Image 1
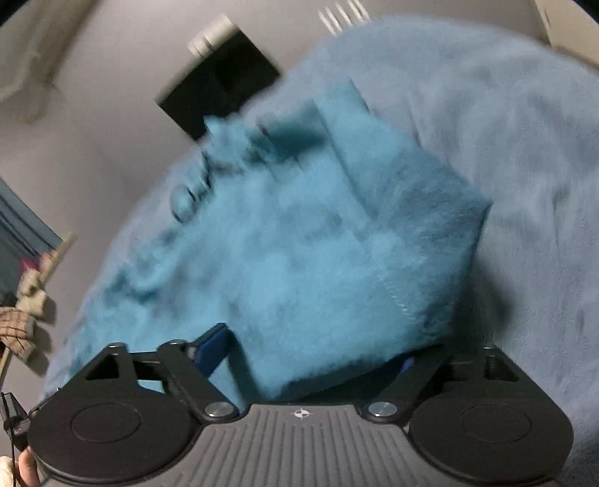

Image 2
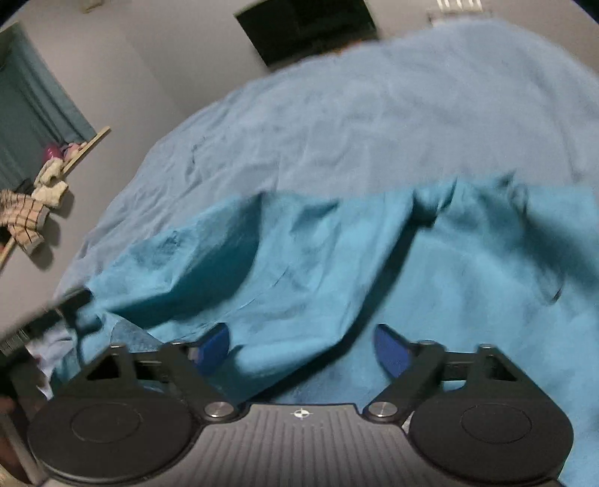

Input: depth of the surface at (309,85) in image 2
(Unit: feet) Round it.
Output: 2
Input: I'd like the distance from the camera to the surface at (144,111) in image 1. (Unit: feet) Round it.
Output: 6
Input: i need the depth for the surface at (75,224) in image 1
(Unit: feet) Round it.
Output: 6
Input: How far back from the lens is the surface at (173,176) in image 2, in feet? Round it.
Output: 2
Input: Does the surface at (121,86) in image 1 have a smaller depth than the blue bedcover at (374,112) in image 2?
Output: no
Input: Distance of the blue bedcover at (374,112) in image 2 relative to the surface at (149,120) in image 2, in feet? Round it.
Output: 8
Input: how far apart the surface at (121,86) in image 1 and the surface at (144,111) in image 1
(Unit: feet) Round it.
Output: 1
